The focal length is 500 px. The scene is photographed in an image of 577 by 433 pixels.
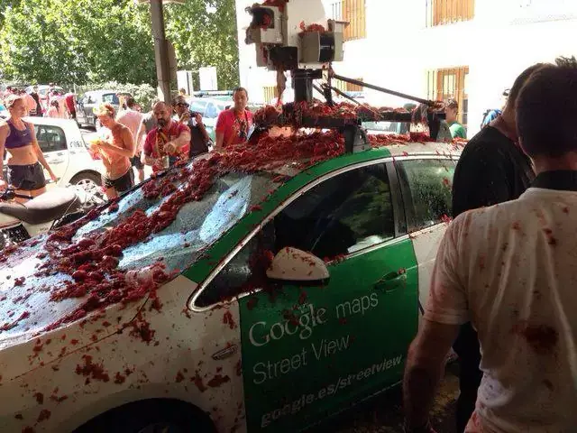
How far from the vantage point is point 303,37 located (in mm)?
3334

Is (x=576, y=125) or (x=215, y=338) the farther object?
(x=215, y=338)

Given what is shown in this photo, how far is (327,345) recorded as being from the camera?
8.31ft

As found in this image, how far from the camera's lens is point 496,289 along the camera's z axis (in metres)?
1.26

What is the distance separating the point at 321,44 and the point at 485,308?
8.06ft

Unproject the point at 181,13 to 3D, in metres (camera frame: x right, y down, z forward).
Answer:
(-6.35, -12.03, 29.83)

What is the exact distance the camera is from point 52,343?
79.0 inches

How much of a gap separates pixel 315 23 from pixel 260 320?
215cm

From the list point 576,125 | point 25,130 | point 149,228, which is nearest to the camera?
point 576,125

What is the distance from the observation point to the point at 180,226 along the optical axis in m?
2.76

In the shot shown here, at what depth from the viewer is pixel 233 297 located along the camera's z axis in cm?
231

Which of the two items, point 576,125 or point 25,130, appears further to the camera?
point 25,130

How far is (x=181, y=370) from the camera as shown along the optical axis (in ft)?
7.11

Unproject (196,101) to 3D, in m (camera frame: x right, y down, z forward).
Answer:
(-2.92, -3.63, 15.84)

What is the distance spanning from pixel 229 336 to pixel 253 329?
12cm

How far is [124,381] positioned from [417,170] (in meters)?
2.06

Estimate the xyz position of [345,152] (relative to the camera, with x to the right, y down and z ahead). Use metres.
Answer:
(0.33, -0.37, 2.91)

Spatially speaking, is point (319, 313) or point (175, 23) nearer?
point (319, 313)

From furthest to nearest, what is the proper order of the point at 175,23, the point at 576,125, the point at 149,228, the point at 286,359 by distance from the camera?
the point at 175,23 → the point at 149,228 → the point at 286,359 → the point at 576,125

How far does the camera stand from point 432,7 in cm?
1420

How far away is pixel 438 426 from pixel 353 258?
4.01 feet

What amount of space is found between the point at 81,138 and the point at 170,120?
12.9ft

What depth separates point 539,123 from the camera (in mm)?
1250
